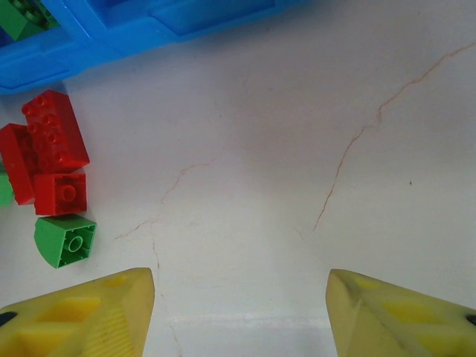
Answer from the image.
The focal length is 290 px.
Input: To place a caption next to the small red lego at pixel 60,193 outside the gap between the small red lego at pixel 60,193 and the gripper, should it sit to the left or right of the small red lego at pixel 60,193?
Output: left
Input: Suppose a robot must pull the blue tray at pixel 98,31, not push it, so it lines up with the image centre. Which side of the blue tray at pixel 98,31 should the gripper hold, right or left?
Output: right
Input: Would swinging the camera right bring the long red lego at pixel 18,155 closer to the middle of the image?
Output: no
